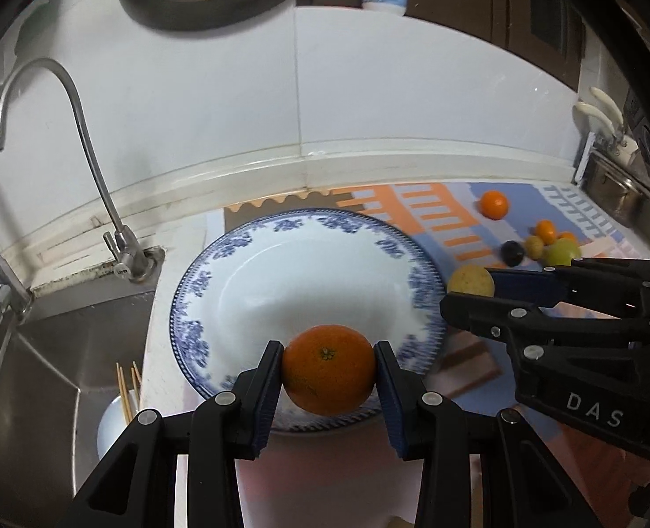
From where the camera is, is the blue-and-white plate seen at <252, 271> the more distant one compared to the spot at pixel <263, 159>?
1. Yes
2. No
2.
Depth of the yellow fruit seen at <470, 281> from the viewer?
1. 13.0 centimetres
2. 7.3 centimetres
1.
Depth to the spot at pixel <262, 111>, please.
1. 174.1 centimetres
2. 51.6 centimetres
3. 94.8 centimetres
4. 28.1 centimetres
4.
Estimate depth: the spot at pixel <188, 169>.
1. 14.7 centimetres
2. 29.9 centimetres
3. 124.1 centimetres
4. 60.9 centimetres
2.
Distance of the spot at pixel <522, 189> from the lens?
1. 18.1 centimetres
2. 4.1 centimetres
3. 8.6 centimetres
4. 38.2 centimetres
4.
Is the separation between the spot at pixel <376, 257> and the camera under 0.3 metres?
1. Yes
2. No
1.
